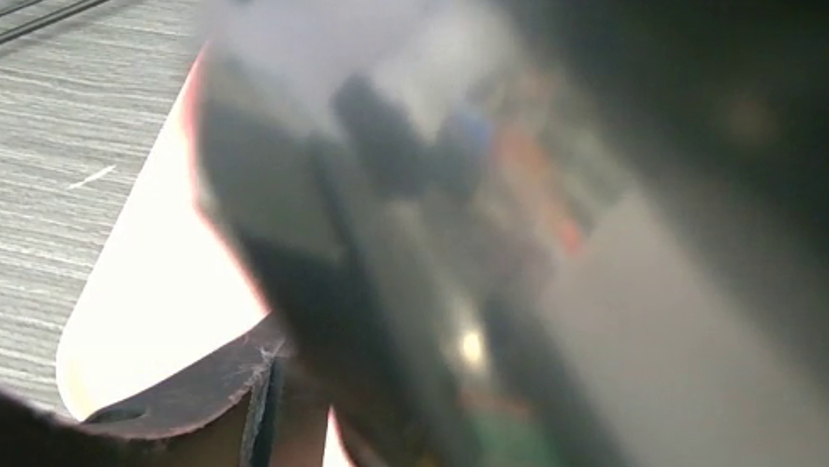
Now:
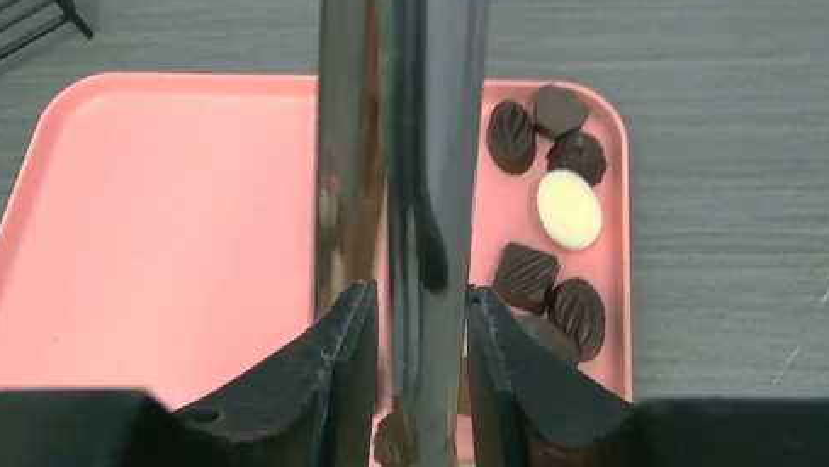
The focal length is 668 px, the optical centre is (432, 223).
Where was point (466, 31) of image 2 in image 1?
moved
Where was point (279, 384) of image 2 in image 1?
on the gripper
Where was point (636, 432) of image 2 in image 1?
on the gripper
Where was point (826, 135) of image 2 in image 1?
out of view
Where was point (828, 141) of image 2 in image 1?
out of view
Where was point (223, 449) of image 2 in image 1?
on the gripper
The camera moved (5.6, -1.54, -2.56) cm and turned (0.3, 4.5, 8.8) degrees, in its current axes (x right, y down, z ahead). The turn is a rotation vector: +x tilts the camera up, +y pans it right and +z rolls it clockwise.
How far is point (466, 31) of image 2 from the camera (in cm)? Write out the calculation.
In image 1: it moved, so can't triangulate
Depth by eye ≈ 12.5 cm
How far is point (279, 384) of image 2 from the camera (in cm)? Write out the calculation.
In image 1: it moves with the camera, so can't triangulate
Depth by eye ≈ 8.7 cm
